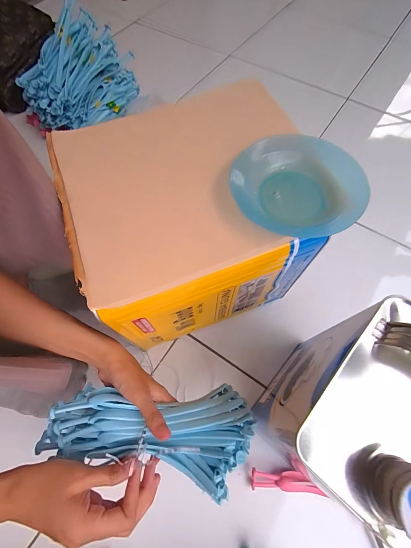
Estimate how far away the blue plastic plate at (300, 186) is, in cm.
25.9
